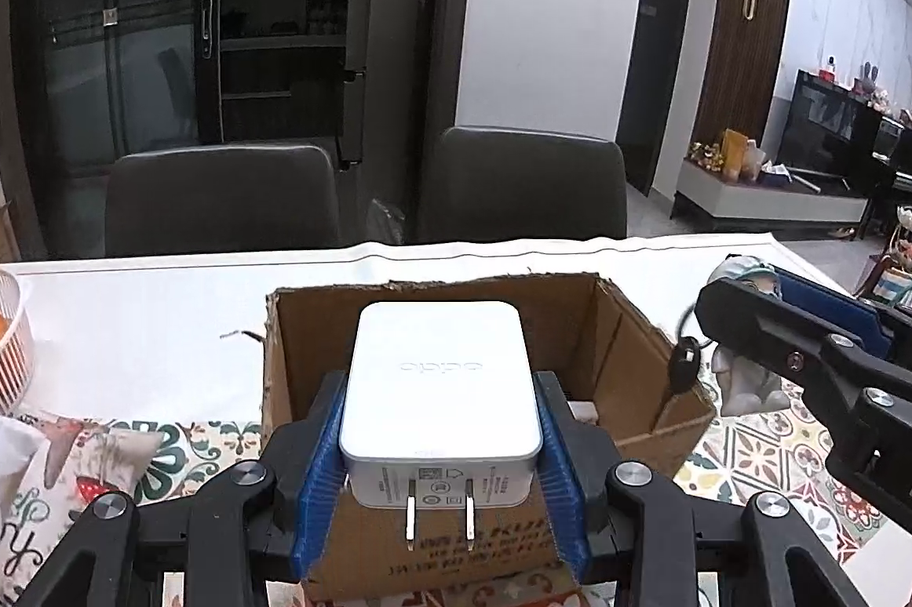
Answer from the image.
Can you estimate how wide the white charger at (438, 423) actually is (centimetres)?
4.2 cm
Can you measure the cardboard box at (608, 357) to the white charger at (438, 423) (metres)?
It's about 0.267 m.
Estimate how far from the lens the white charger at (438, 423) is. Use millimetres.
Around 97 mm.
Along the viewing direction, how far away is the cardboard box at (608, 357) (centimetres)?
It's about 33.0 cm away.
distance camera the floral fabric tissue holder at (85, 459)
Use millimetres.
246 mm or so.
